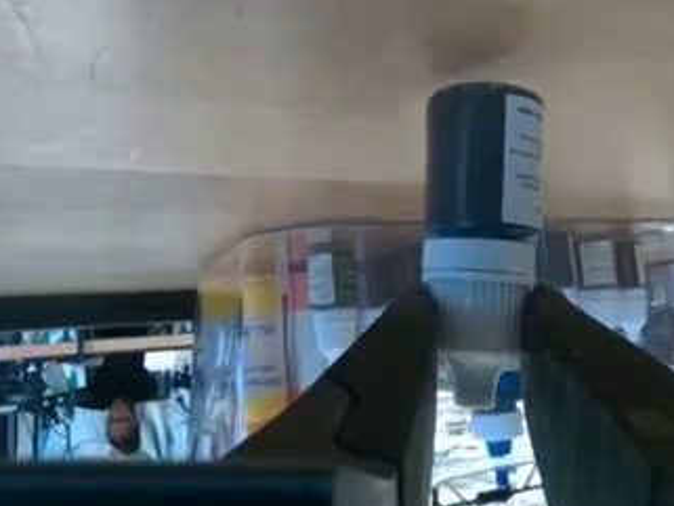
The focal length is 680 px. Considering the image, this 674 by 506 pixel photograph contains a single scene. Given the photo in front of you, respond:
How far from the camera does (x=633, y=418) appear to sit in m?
0.06

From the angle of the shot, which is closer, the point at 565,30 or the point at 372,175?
the point at 565,30

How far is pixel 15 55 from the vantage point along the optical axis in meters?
0.09

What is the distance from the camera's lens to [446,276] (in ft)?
0.32

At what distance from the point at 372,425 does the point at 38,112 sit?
0.08m

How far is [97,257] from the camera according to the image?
11.37 inches

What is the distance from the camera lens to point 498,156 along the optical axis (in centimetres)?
9.6

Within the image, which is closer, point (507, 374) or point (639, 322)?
point (507, 374)

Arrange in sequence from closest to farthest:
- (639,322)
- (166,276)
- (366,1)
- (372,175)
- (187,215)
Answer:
(366,1) < (372,175) < (187,215) < (639,322) < (166,276)

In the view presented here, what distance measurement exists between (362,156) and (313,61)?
2.20 inches

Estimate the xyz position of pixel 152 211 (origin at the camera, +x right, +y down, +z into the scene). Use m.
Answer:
(-0.053, -0.012, 0.201)

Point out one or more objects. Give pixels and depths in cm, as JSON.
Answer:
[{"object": "dark blue food coloring bottle", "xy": [481, 166], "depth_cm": 9.6}]

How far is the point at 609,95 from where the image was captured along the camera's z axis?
0.12 meters

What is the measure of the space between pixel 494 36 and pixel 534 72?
0.058ft

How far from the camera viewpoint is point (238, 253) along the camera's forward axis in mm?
252

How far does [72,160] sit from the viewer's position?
0.469ft

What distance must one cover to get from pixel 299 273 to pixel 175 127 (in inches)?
4.40

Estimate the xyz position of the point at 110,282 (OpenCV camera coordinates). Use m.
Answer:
(-0.126, 0.016, 0.396)
